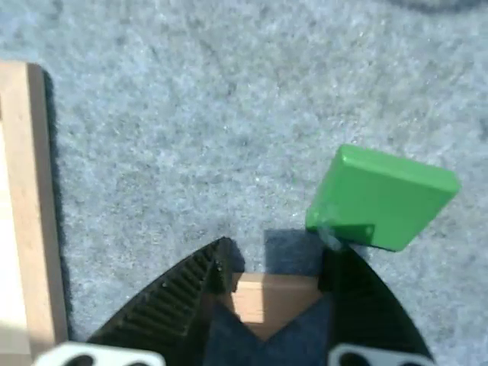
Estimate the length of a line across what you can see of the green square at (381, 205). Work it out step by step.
Physical size ≈ 3.1 cm
Endpoints: (371, 245), (395, 156)
Size in the image = sqrt((395 - 371)^2 + (245 - 156)^2) = 92 px
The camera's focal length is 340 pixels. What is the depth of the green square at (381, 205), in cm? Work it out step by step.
Depth = focal length * physical size / size in the image = 340 * 3.1 / 92 = 11.5 cm
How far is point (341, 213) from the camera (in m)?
0.112
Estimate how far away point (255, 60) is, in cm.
11.3
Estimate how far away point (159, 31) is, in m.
0.111
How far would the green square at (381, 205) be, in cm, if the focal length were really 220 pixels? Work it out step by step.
Depth = focal length * physical size / size in the image = 220 * 3.1 / 92 = 7.4 cm
